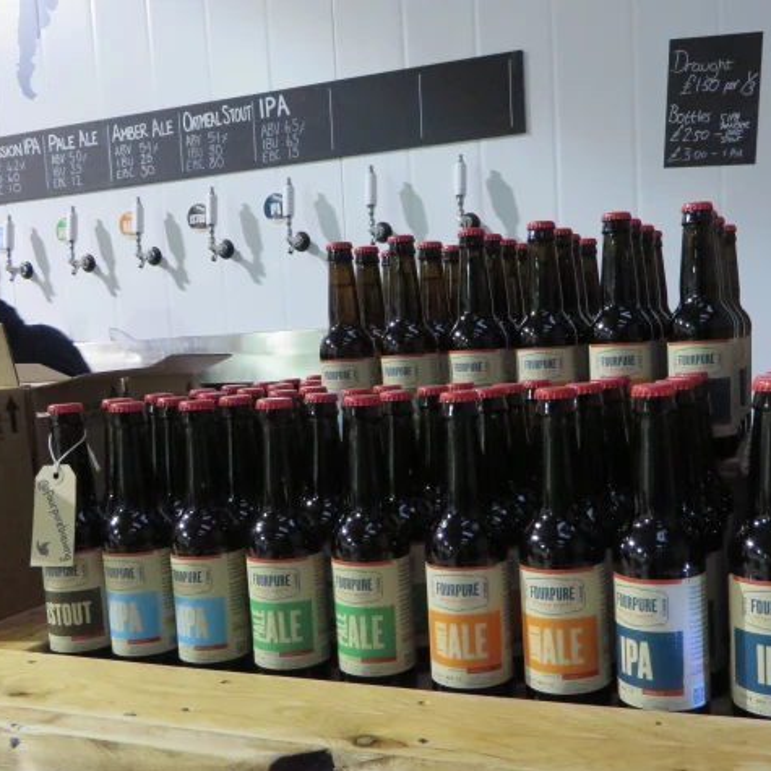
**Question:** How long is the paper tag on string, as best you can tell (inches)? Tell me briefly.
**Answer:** It's 3.3 in long.

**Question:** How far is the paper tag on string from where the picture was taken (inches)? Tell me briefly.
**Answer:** That's 47.1 in.

